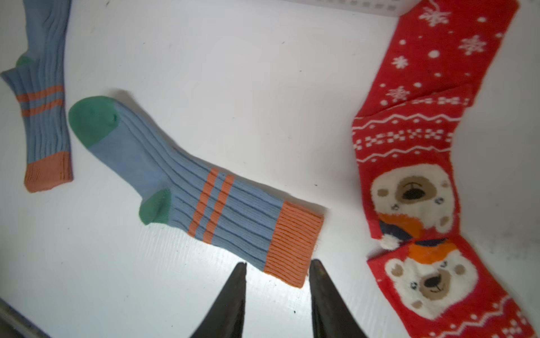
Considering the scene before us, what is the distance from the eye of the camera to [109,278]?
233 mm

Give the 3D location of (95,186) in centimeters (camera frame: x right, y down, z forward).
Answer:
(-22.6, 2.3, 24.2)

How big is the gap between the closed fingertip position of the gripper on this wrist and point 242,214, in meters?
0.110

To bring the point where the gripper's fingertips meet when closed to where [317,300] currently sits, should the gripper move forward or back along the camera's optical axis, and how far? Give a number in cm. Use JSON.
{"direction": "back", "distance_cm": 1.8}

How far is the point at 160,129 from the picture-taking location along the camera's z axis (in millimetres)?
225

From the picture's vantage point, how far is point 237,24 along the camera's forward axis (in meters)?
0.212

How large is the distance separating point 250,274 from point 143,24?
1.014 ft

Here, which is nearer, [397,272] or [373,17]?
[397,272]

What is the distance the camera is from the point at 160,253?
218 millimetres

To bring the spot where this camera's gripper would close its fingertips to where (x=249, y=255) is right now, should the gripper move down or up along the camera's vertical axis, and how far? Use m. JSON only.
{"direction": "down", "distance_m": 0.034}

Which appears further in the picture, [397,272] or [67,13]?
[67,13]

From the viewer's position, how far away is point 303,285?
182 mm

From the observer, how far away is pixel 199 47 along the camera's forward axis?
221 mm

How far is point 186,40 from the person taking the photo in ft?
0.738

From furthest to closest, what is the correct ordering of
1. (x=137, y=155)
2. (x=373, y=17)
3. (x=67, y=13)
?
(x=67, y=13)
(x=137, y=155)
(x=373, y=17)

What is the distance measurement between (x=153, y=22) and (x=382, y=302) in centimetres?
38.1

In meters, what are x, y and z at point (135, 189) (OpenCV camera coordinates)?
(-0.164, 0.025, 0.229)

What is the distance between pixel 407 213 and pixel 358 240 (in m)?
0.047

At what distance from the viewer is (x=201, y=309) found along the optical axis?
0.205 metres

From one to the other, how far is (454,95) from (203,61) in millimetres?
242

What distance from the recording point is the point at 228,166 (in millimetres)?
206

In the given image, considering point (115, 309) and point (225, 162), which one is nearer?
point (225, 162)

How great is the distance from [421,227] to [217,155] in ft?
0.646

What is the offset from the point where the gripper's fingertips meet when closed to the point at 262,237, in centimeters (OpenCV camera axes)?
(-1.0, 1.6, 9.9)

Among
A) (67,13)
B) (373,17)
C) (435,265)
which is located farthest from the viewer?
(67,13)

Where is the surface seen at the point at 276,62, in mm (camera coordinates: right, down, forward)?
(5, -103, 200)

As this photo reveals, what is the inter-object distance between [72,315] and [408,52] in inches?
18.79
